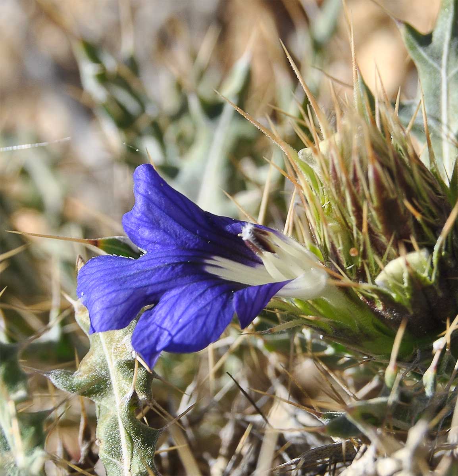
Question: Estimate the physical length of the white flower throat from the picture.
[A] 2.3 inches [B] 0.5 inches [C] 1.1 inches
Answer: B

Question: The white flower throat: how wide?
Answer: 0.3 inches

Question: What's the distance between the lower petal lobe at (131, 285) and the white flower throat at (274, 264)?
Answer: 0.7 inches

